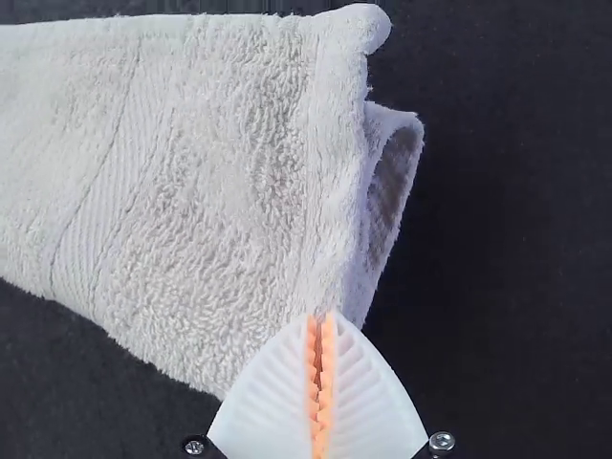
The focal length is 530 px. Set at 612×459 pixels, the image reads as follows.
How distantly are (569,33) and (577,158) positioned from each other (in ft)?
0.131

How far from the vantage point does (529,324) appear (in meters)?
0.130

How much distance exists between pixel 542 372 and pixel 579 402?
1.5 centimetres

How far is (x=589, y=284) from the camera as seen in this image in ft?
0.412

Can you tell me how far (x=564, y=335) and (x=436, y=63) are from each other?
8.5 cm

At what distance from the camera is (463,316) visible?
0.434ft

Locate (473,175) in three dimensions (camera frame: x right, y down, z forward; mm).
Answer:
(44, -18, 137)

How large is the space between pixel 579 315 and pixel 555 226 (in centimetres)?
2.6

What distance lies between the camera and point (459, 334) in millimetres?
132

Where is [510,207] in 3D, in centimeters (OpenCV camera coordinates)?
(5.3, -0.9, 13.4)

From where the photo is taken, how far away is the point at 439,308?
0.135 meters

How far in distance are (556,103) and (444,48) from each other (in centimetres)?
3.7

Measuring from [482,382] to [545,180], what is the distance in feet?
0.191

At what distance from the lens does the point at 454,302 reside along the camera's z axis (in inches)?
5.25

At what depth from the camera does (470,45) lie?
0.457ft

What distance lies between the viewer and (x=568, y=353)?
126 millimetres

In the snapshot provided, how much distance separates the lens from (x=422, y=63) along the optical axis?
0.469 ft

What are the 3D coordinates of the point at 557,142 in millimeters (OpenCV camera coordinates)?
(68, -27, 131)
